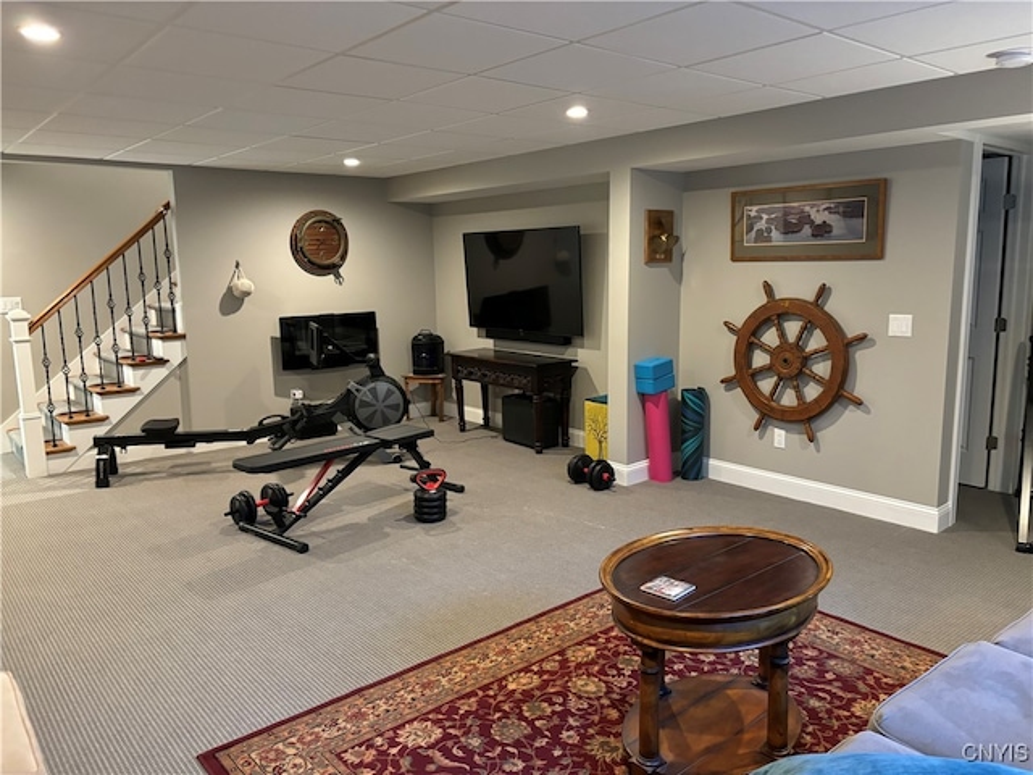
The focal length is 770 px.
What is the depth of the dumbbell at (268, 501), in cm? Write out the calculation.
Endpoints: (229, 505), (288, 505)
Real span ≈ 35.4 cm
Span in the image = 288 - 229 = 59 px
Depth = focal length × real span / span in the image = 770 × 35.4 / 59 = 462.0 cm
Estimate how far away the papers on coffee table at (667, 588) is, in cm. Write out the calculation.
Endpoints: (639, 589), (695, 587)
Real span ≈ 17.0 cm
Span in the image = √((695 - 639)² + (589 - 587)²) = 56 px
Depth = focal length × real span / span in the image = 770 × 17.0 / 56 = 233.8 cm
